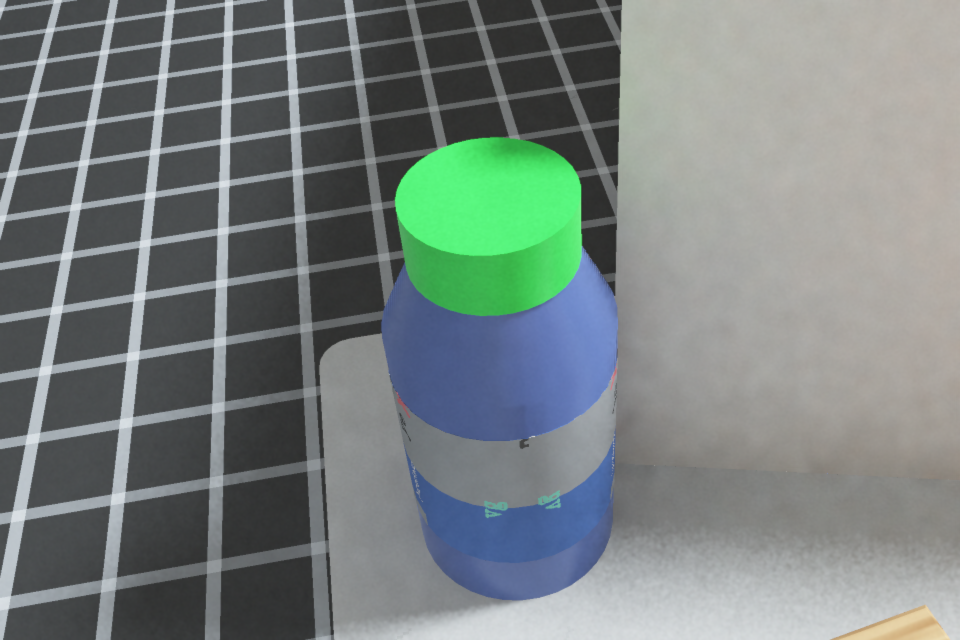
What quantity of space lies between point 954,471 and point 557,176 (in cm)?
12.3

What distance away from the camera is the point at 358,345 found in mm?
274

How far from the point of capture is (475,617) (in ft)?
0.713

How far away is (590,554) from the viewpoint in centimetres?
21.9

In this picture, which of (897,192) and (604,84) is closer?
(897,192)

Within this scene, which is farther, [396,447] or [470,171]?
[396,447]

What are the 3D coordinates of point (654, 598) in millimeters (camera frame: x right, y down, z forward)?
(36, 58, 217)

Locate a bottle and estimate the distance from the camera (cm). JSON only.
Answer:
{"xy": [503, 368], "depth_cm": 17.1}

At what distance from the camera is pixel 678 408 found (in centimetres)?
22.5

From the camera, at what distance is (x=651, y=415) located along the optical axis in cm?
22.8

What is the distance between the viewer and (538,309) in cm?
16.9

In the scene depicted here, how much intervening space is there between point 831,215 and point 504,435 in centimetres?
6.9

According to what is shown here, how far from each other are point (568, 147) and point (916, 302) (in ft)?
0.504

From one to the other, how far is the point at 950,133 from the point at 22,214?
0.271m

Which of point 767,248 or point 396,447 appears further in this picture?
point 396,447

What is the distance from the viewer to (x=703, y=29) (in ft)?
0.526

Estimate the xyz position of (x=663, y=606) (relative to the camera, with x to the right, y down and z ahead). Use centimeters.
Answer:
(3.8, 5.9, 21.6)

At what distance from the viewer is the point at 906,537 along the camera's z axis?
0.730 ft
